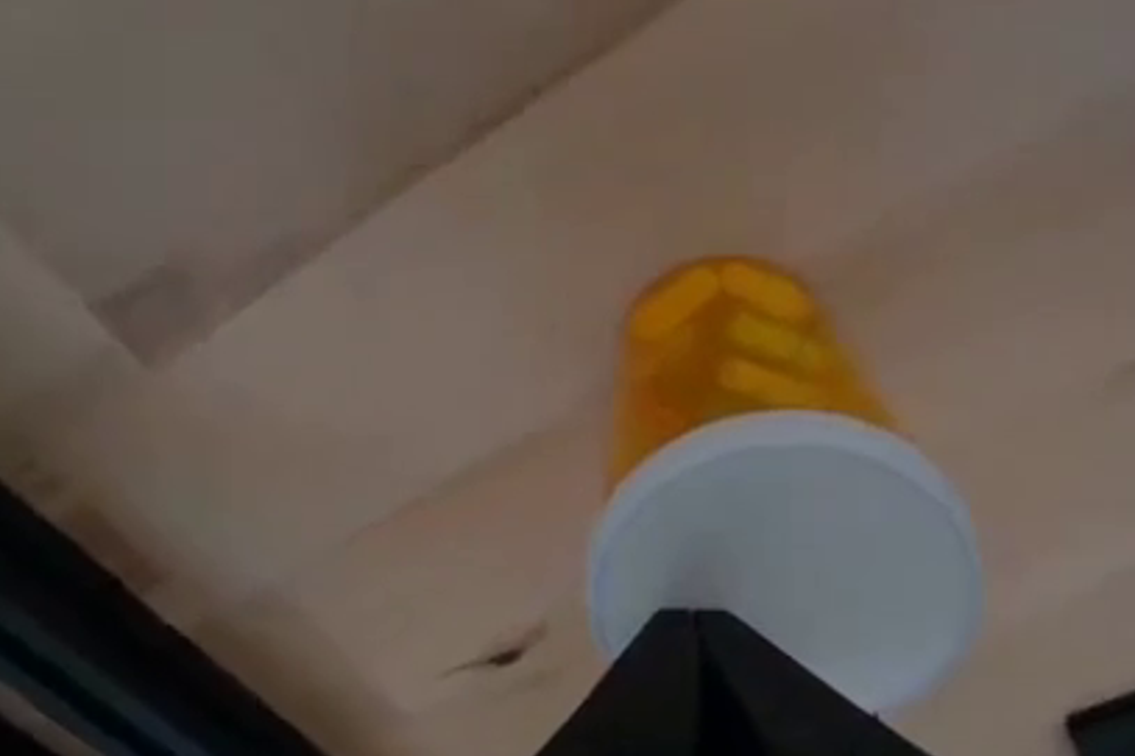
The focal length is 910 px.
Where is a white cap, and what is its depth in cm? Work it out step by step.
Location: (785, 520)
Opposite edges: (604, 511), (984, 589)
Size in pixels = √((984 - 604)² + (589 - 511)²) = 388 px
Real size ≈ 4.5 cm
Depth = focal length × real size / size in pixels = 910 × 4.5 / 388 = 10.6 cm
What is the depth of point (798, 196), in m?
0.136
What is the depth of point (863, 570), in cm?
10.3
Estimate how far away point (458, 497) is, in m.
0.163
